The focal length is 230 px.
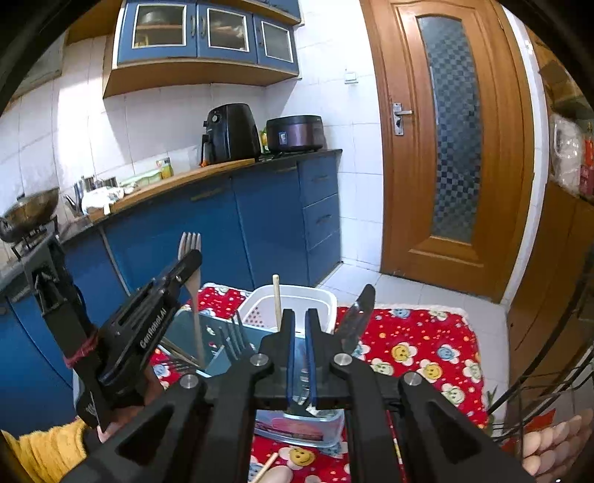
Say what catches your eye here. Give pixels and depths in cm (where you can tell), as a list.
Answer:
- wooden fork [189,242]: 21.2 cm
- organiser [219,362]

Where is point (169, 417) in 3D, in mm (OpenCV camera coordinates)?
(-39, 49, 49)

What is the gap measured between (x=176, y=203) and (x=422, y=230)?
1210mm

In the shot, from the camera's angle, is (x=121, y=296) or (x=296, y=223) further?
(x=296, y=223)

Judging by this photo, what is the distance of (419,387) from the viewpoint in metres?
0.057

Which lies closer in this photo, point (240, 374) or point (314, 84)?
point (240, 374)

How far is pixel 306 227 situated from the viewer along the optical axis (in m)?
1.190

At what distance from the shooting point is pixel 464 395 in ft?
0.666

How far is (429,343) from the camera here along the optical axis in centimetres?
29.7

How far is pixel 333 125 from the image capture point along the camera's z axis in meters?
1.199

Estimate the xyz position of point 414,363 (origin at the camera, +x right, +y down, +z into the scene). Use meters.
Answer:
(0.172, 0.155, 0.278)

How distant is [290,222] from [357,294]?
23.88 inches

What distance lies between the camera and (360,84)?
970mm

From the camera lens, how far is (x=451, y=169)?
2.982 feet

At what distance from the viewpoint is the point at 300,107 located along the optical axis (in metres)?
1.247

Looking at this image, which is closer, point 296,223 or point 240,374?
point 240,374

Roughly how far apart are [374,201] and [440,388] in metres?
1.210

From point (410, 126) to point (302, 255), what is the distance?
0.907 metres
